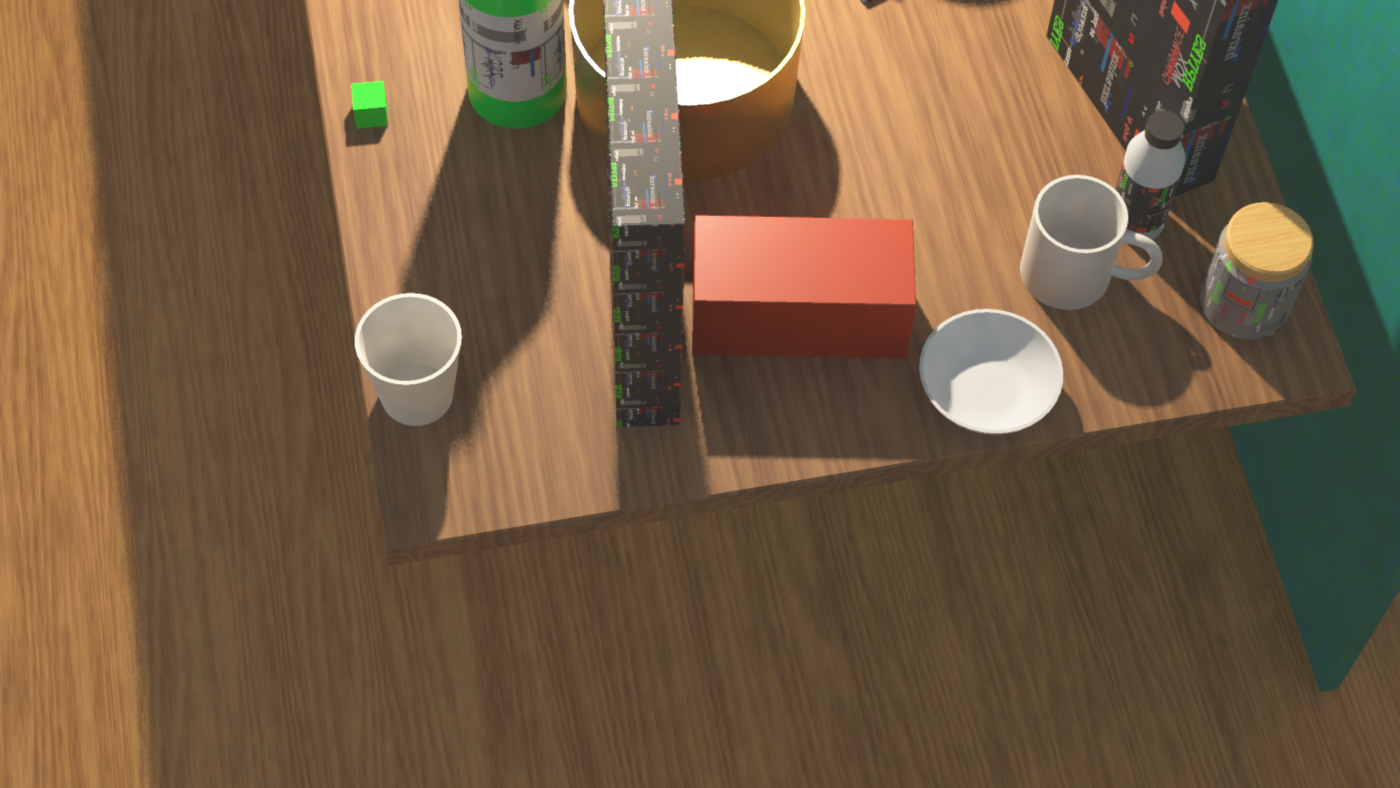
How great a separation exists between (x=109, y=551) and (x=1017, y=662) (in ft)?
3.284

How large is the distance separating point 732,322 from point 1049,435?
277 mm

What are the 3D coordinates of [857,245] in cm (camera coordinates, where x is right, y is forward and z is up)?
(12.8, 199.8, 12.1)

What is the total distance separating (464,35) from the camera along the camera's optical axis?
2081 millimetres

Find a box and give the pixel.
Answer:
(803, 287)

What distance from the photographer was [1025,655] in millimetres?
2655

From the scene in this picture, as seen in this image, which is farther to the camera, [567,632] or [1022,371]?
[567,632]

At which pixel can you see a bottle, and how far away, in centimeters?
[1152, 173], 202.2 centimeters

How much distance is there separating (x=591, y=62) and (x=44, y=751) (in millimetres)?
1033

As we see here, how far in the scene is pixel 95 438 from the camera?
2764 millimetres

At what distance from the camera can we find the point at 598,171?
213.3cm

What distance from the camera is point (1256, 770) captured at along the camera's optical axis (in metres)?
2.594

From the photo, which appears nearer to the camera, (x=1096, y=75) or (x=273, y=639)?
(x=1096, y=75)

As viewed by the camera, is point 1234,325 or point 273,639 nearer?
point 1234,325

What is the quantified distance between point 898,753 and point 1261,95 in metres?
0.785

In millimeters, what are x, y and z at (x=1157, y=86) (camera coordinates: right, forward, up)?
(383, 2050, 257)

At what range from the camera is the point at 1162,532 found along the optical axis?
273.2 cm

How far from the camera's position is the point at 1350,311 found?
238.5 centimetres

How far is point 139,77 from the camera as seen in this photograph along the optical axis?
118.72 inches
